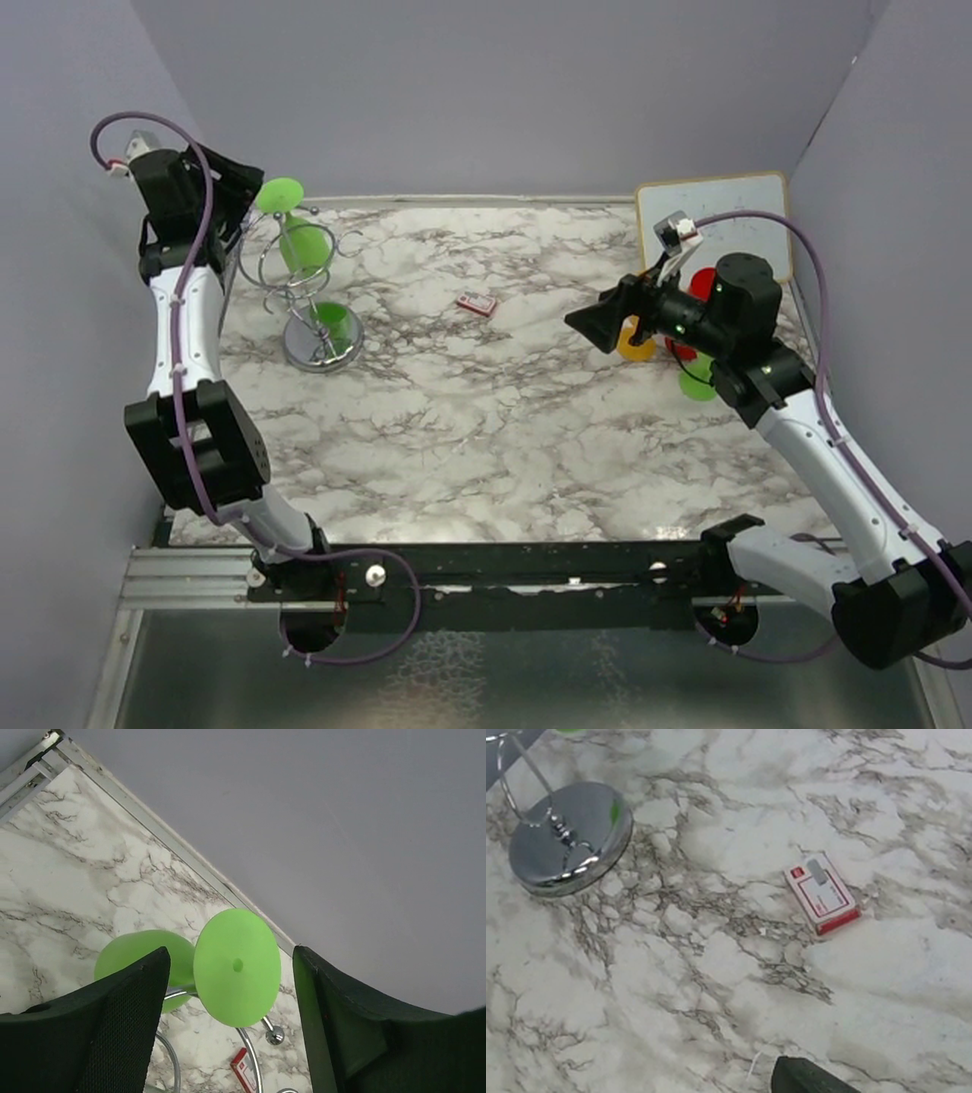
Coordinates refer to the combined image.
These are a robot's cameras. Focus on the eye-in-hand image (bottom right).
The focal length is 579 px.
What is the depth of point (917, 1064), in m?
0.398
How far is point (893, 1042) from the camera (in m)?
0.411
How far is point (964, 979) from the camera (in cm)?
41.1
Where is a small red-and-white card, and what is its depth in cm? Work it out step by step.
Pixel: (820, 891)
Opposite edges: (801, 905), (843, 882)
Apparent size = √((843 - 801)² + (905 - 882)²) = 48 px
Actual size ≈ 3.9 cm
Distance = focal length · actual size / apparent size = 579 · 3.9 / 48 = 47.0 cm
